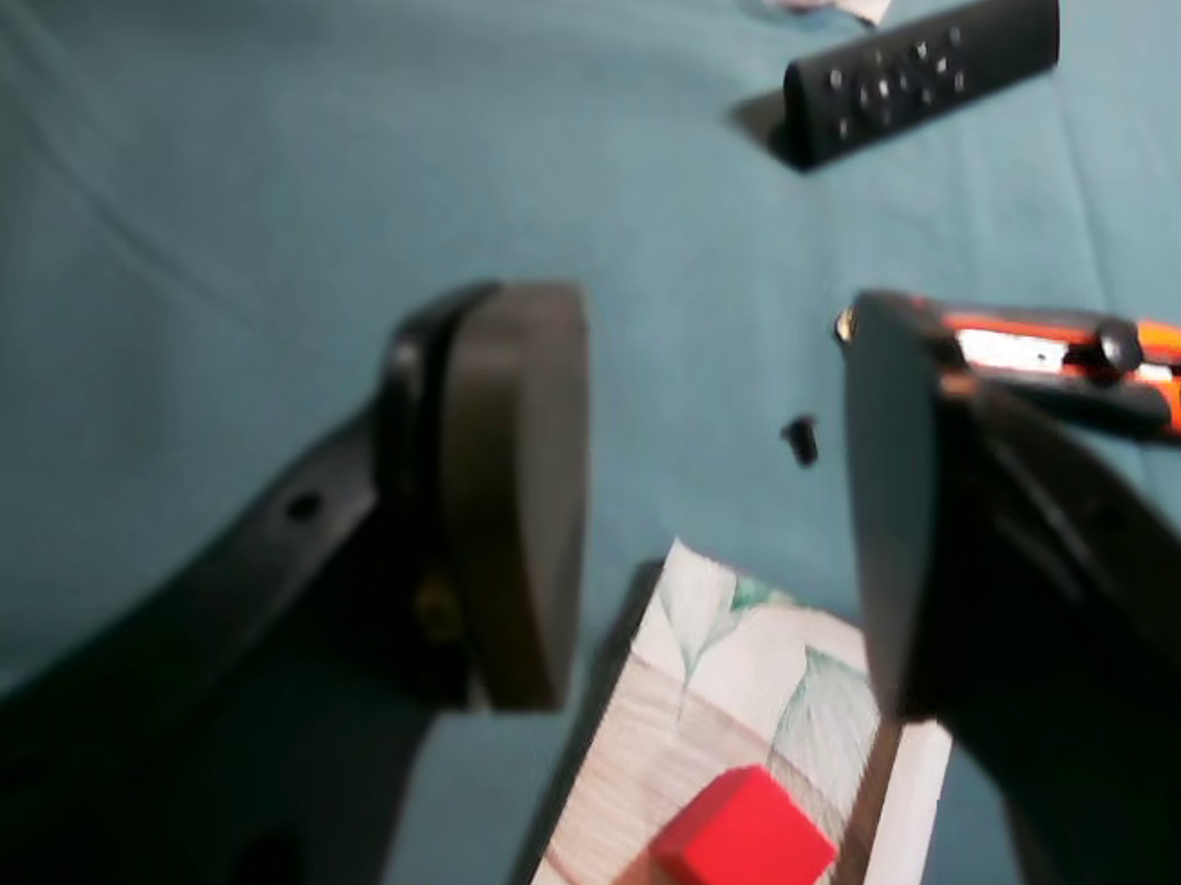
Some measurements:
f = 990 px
Of the statements the red cube located at (742,849) is nearer or the black remote is nearer, regarding closeness to the lens, which one is an error?

The black remote is nearer.

Were both items moved onto the same ray from the camera without changing their distances, which would be the occluded one, the red cube located at (742,849) or the black remote?

The black remote.

If the camera had to face the black remote squarely, which way would it rotate, right or left?

Right.

